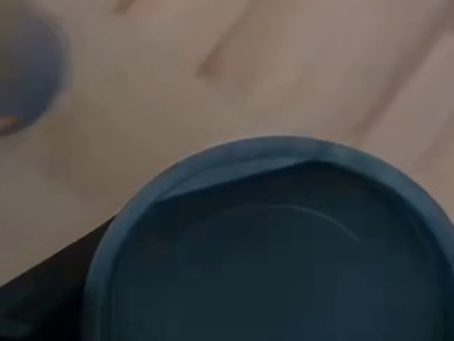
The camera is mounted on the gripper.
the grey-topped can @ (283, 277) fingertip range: 1.6 centimeters
